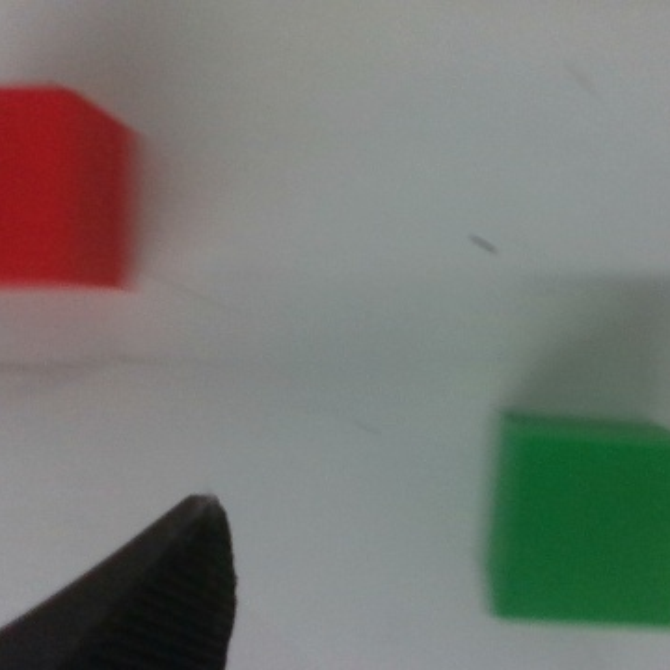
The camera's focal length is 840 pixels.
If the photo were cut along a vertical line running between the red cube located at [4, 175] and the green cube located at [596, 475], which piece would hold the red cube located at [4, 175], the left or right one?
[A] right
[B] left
B
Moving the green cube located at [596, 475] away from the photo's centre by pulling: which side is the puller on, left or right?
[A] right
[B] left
A
